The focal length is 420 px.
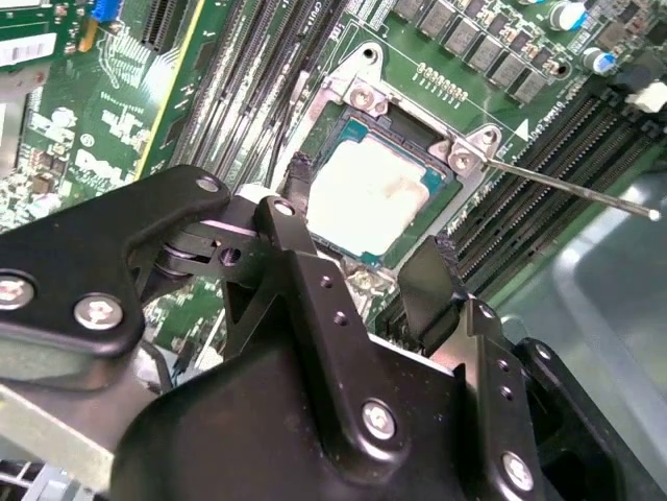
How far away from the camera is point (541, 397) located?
0.332 feet

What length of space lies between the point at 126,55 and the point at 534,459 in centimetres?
17.5

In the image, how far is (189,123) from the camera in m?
0.160

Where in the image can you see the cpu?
[377, 197]

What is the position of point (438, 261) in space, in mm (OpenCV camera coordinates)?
(36, 4, 139)

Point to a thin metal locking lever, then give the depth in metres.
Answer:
[568, 190], 0.120 metres

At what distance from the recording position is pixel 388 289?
0.655ft

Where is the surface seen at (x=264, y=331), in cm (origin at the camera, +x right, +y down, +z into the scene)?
(-1.5, 1.8, 9.2)

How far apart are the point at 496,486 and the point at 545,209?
139 millimetres

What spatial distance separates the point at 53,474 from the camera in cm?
21.9

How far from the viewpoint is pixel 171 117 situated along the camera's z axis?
14.1 centimetres

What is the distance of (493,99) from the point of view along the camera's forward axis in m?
0.154

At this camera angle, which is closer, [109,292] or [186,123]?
[109,292]

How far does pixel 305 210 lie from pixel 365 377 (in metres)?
0.062

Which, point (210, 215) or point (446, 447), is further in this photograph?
point (210, 215)

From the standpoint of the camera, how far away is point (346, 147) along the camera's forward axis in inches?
6.20

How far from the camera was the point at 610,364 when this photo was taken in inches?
5.71

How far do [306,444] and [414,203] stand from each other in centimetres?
12.5

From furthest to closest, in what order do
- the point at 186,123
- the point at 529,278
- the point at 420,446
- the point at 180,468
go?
1. the point at 529,278
2. the point at 186,123
3. the point at 420,446
4. the point at 180,468
